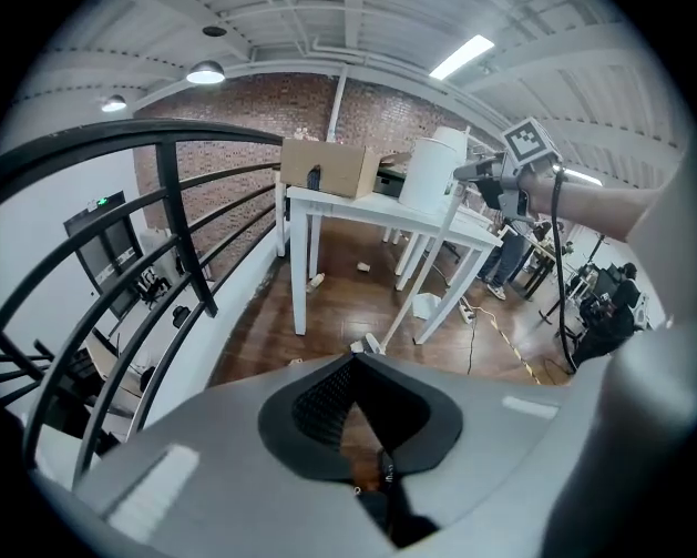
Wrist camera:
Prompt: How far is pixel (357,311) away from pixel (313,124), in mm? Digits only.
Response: 3227

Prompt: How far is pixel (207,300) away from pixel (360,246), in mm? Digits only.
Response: 1541

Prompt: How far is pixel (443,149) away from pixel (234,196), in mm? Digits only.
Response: 4058

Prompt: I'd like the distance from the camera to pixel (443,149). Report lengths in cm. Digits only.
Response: 37.5

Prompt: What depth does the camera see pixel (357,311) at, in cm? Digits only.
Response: 113.8

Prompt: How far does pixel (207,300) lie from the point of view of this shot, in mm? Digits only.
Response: 684

